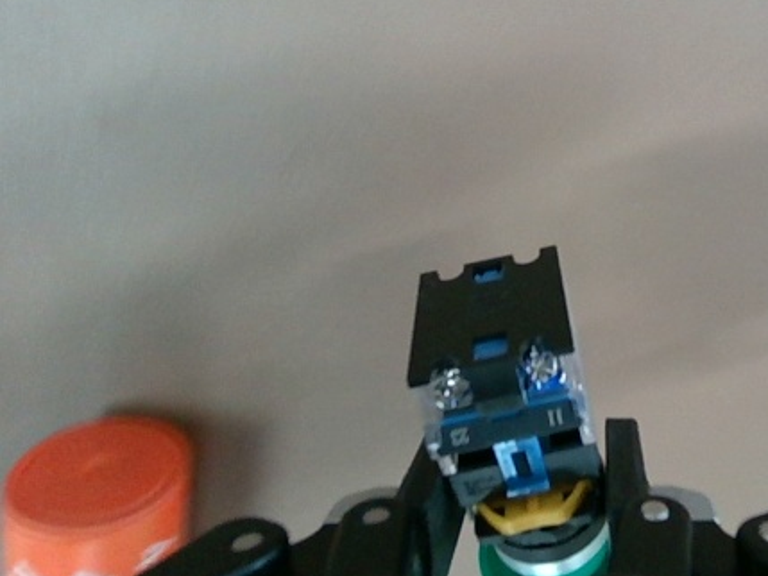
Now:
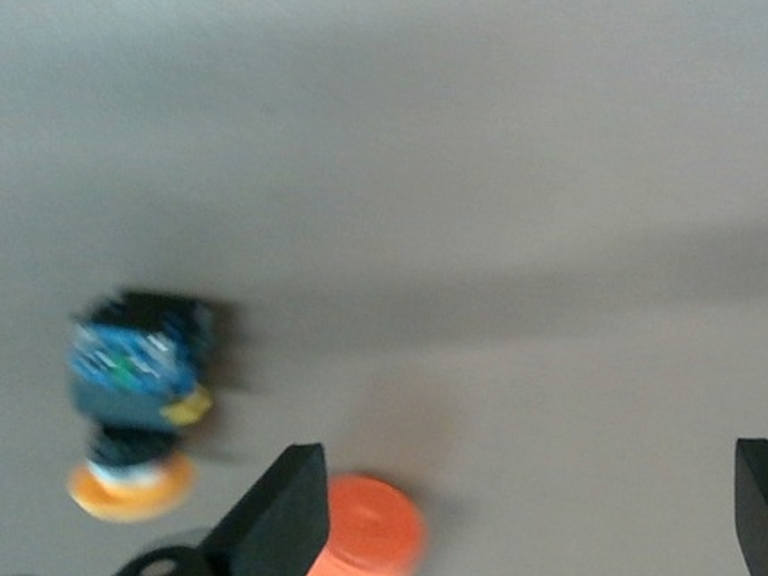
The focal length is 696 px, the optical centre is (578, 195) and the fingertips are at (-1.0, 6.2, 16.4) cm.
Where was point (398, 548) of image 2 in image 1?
[149, 488]
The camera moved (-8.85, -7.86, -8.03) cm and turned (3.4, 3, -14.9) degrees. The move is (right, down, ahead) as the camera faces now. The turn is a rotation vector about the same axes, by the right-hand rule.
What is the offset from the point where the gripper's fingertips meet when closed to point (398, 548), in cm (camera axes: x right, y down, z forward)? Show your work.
Match in image 1: (149, 488)
Lens distortion: small
Without the rotation = (149, 488) rotated by (-3.4, -3, 14.9) degrees = (15, 416)
Disparity in x = 15 - 398 = -383 px
Pixels from centre = 15 - 578 = -563 px
Depth = (focal length * move right - pixels from centre * move ahead) / disparity = (696 * (-8.85) - (-563) * (-8.03)) / (-383) = (-6159.6 - 4520.89) / (-383) = -10680.49 / (-383) = 27.9 cm
Right of the camera ≈ -7.3 cm
Down from the camera ≈ 14.3 cm
From the fingertips = (right, down, depth) - fingertips = (-7.3, 14.3, 27.9) - (-1.0, 6.2, 16.4) = (-6.3, 8.1, 11.5) cm
Between the fingers? no
